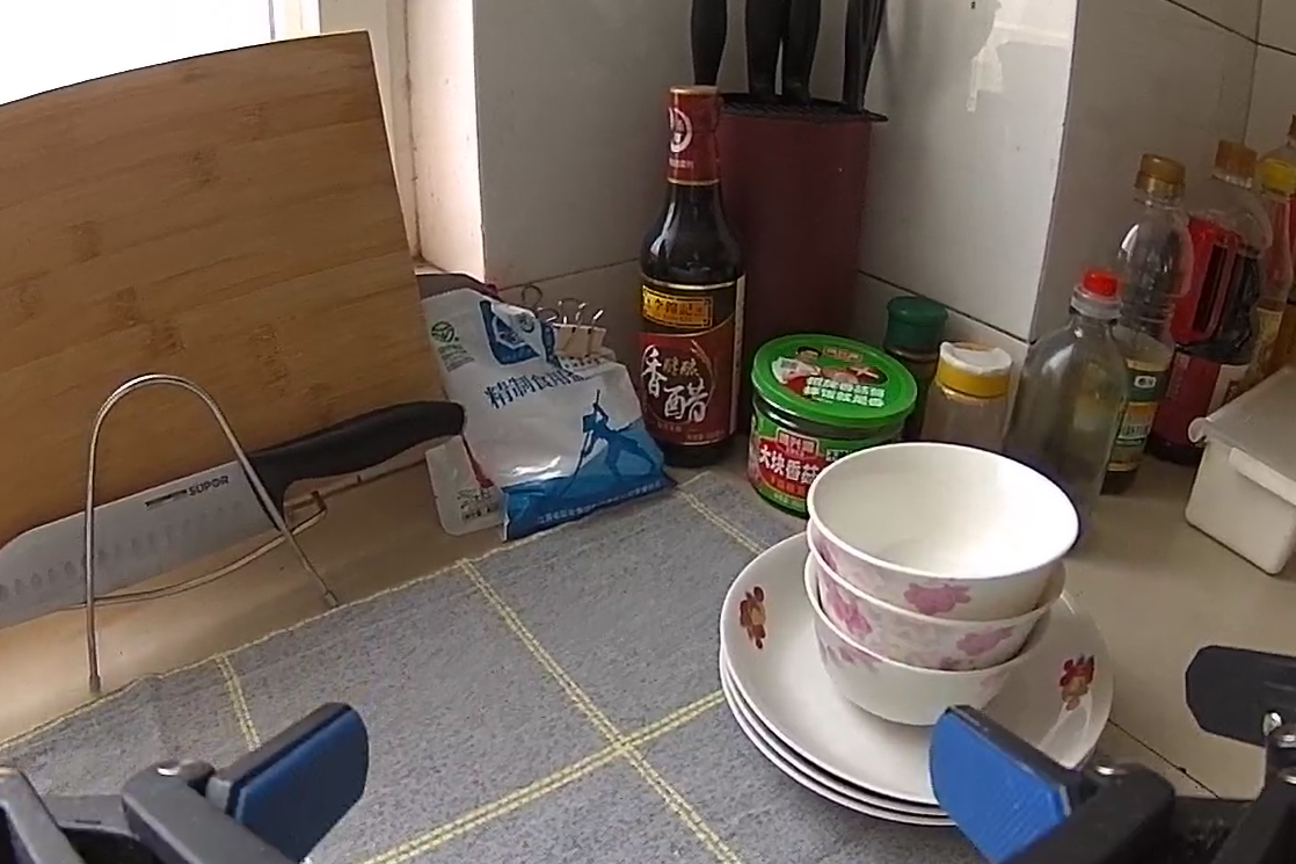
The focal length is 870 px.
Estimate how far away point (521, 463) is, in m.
0.505
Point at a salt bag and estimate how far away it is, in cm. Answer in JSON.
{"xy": [545, 437], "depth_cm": 50.5}
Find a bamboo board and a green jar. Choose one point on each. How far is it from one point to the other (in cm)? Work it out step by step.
Bamboo board: at (92, 307), depth ≈ 36.0 cm
Green jar: at (835, 426), depth ≈ 48.7 cm
Difference in the image plane ≈ 38.9 cm
Depth difference = 48.7 - 36.0 = 12.7 cm
Distance = sqrt(difference in the image plane^2 + depth difference^2) = sqrt(38.9^2 + 12.7^2) = 40.9 cm
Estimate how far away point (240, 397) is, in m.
0.418
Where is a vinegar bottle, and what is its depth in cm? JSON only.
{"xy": [690, 296], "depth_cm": 50.7}
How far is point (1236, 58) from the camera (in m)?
0.578
